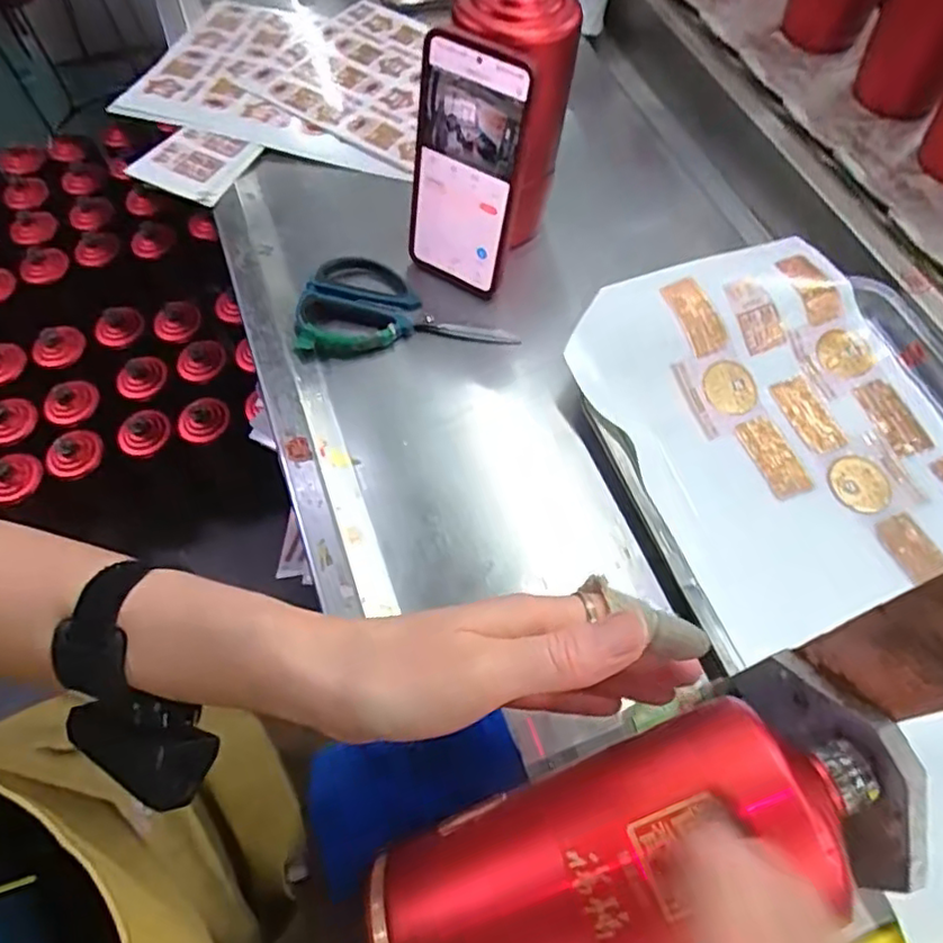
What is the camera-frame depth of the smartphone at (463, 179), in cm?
46.4
